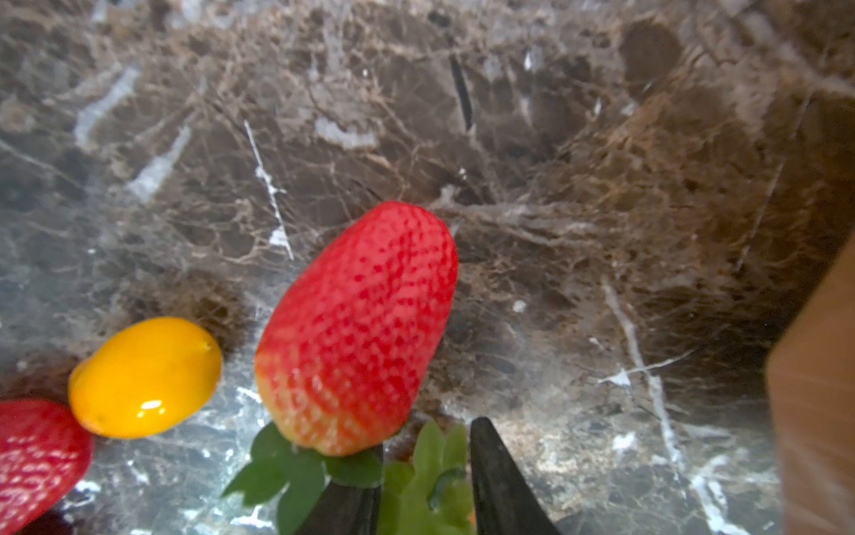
If the robot picked up the green leaf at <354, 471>, it would carry it to the oval yellow fruit at <147, 380> by moving it to the left in the frame.
The side of the image the oval yellow fruit at <147, 380> must move toward to reach the red plastic strawberry at <354, 329> is the right.
Toward the red plastic strawberry at <354, 329>, the green leaf must move in the image in this vertical direction: up.
